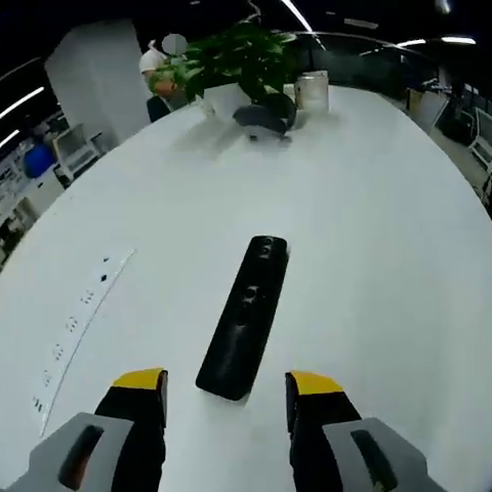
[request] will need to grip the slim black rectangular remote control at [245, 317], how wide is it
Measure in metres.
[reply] 0.041
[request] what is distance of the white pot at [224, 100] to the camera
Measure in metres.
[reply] 0.417
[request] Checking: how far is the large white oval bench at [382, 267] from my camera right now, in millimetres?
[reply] 179
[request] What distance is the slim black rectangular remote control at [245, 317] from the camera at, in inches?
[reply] 6.8
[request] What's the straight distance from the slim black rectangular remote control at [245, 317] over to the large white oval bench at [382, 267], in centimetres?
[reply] 14.7
